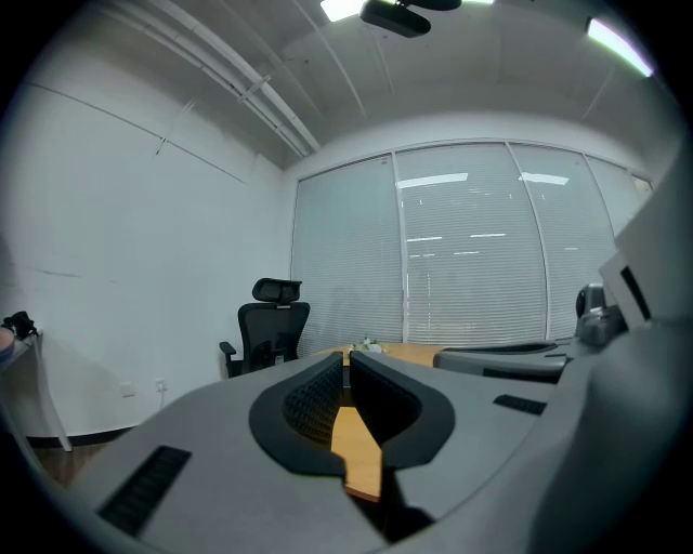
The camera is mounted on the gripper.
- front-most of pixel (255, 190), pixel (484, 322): pixel (484, 322)
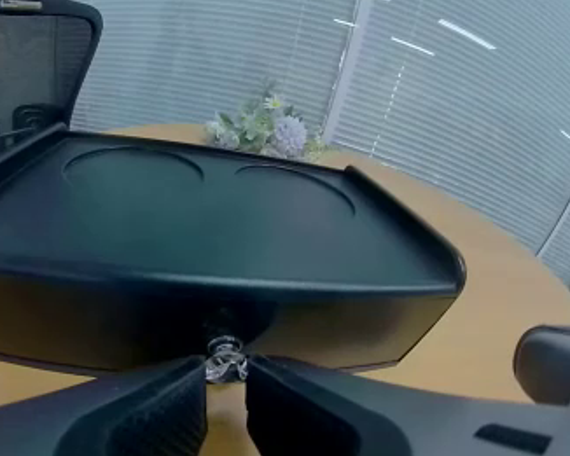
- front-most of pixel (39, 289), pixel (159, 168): pixel (39, 289)
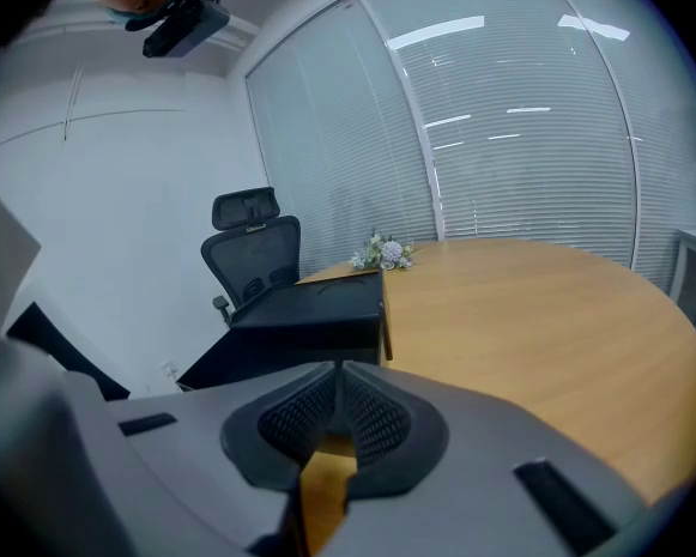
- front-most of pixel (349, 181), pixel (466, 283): pixel (466, 283)
